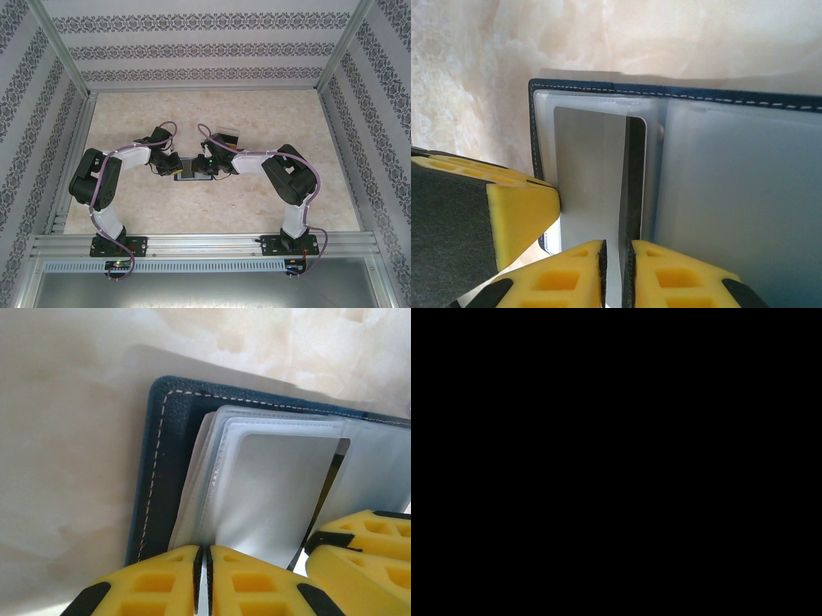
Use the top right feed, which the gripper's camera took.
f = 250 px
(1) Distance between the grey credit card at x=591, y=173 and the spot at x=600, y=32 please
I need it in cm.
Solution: ~6 cm
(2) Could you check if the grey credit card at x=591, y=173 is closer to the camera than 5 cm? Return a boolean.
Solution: false
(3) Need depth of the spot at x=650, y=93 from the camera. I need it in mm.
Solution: ~93 mm
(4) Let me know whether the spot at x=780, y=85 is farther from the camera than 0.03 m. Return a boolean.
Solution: true
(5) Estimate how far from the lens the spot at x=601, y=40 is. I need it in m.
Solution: ~0.11 m
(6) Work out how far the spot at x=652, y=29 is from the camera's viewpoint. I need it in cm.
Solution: ~9 cm
